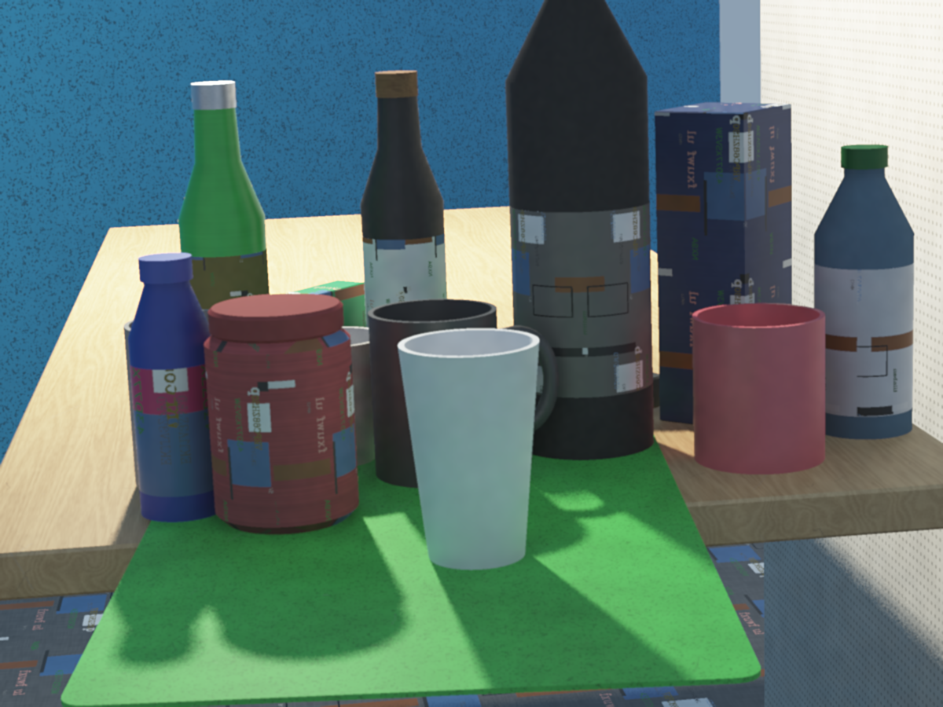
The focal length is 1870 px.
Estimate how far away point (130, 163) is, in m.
4.255
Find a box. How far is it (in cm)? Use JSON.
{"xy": [717, 225], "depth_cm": 120.9}
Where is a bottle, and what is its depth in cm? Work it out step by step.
Pixel: (170, 393)
Edge pixels: (167, 253), (174, 522)
Apparent span = √((174 − 167)² + (522 − 253)²) = 269 px
Physical span ≈ 15.3 cm
Depth = focal length × physical span / apparent span = 1870 × 15.3 / 269 = 106.4 cm
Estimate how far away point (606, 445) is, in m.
1.160
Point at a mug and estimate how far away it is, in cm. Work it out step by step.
Pixel: (759, 388)
Edge pixels: (693, 388), (824, 388)
Apparent span = 824 − 693 = 131 px
Physical span ≈ 7.9 cm
Depth = focal length × physical span / apparent span = 1870 × 7.9 / 131 = 112.8 cm
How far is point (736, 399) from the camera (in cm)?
111.8
